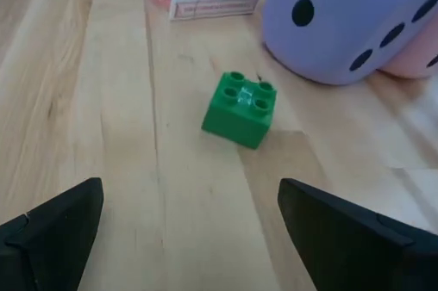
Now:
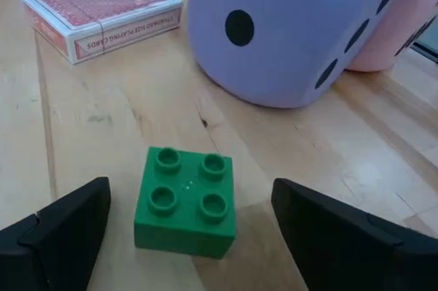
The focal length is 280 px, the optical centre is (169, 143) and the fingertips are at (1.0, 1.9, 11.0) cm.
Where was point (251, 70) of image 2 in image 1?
[304, 45]
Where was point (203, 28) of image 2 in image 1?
[275, 11]
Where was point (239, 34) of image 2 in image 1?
[301, 17]
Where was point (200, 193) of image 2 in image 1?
[253, 99]
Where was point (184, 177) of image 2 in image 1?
[245, 89]
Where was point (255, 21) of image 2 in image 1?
[315, 6]
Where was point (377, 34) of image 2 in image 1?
[414, 44]
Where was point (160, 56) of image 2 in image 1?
[235, 31]
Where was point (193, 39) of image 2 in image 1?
[265, 20]
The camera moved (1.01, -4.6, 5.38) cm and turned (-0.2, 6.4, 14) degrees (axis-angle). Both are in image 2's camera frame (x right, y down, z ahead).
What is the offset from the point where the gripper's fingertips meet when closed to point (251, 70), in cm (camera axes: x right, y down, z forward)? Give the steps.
Match in image 1: (304, 45)
Lens distortion: small
With the camera's turn undone = (304, 45) rotated by (0.2, -6.4, -14) degrees = (242, 23)
Disparity in y = 23 - 70 = -47 px
Pixels from centre = 23 - 143 = -120 px
Depth = (focal length * move down - pixels from centre * move ahead) / disparity = (280 * (-4.6) - (-120) * 5.38) / (-47) = (-1288 - (-645.6)) / (-47) = -642.4 / (-47) = 13.7 cm
Right of the camera = (x - centre x) * depth / focal length = (251 - 169) * 13.7 / 280 = 4.0 cm
Down from the camera = (y - centre y) * depth / focal length = (70 - 143) * 13.7 / 280 = -3.6 cm
From the fingertips = (right, down, depth) - fingertips = (4.0, -3.6, 13.7) - (1.0, 1.9, 11.0) = (3.0, -5.5, 2.7) cm
If I closed now, would that point be between the fingertips? no
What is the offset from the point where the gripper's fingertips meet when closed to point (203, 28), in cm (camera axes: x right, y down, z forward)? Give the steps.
Match in image 1: (275, 11)
Lens distortion: small, but the point shifts too little to triangulate reliably
Depth by eye ≈ 14.4 cm
Right of the camera = (x - centre x) * depth / focal length = (203 - 169) * 14.4 / 280 = 1.7 cm
Down from the camera = (y - centre y) * depth / focal length = (28 - 143) * 14.4 / 280 = -5.9 cm
From the fingertips = (right, down, depth) - fingertips = (1.7, -5.9, 14.4) - (1.0, 1.9, 11.0) = (0.7, -7.8, 3.4) cm
If I closed now, would that point be between the fingertips? no
